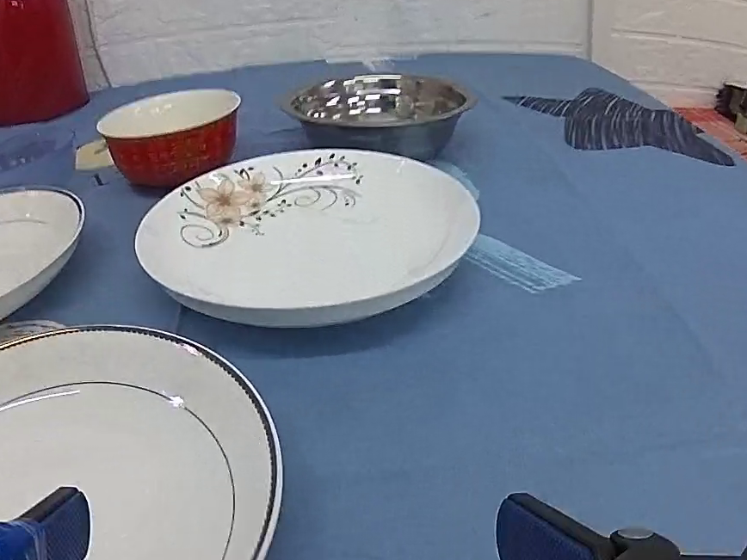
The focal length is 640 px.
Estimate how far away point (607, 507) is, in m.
0.206
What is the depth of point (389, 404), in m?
0.262
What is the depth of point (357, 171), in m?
0.403
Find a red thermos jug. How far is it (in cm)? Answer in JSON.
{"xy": [21, 35], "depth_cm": 66.2}
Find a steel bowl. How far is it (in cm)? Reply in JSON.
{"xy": [403, 101], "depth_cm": 49.0}
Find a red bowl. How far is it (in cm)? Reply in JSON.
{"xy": [169, 140], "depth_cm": 41.6}
